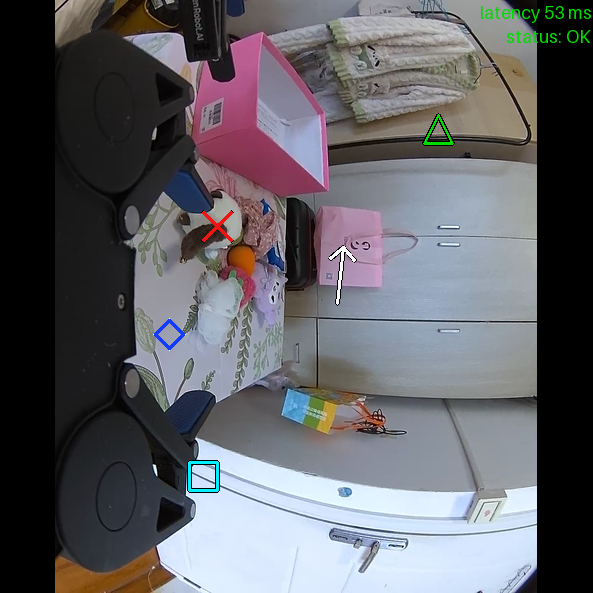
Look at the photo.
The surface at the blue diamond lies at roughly 32cm from the camera.
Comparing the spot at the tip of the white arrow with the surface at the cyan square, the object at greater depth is the spot at the tip of the white arrow.
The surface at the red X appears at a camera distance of 28cm.
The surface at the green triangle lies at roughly 96cm from the camera.
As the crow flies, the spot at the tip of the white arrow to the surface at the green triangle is 81cm.
